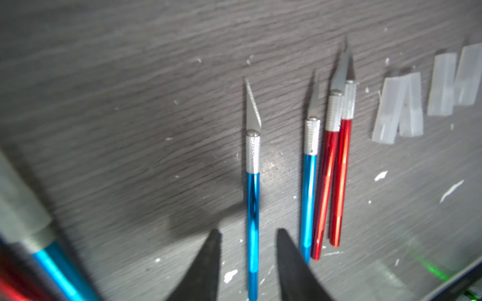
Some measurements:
Relative to the jaws, the side-to-side position of the translucent protective cap seen at x=440, y=98 is 14.1 centimetres to the right.
In the camera picture, the vertical way to aim at the translucent protective cap seen at x=440, y=98 is up.
The approach depth from the fingertips to the translucent protective cap seen at x=440, y=98 is about 5.9 centimetres.
